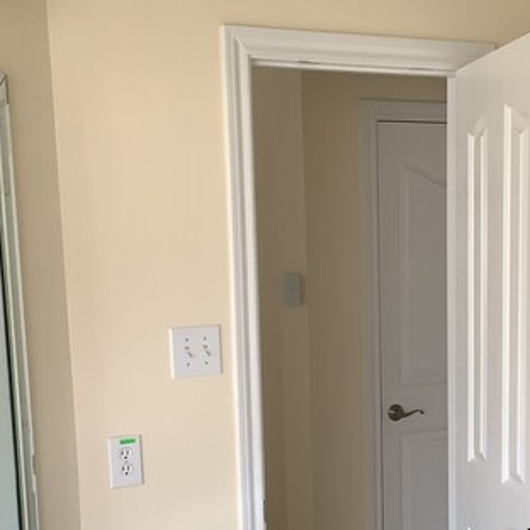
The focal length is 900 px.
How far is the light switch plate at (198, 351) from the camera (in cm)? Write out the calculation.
Endpoints: (195, 325), (195, 378)
Physical size ~ 12.5 cm
Size in the image = 378 - 325 = 53 px
Depth = focal length * physical size / size in the image = 900 * 12.5 / 53 = 212.3 cm
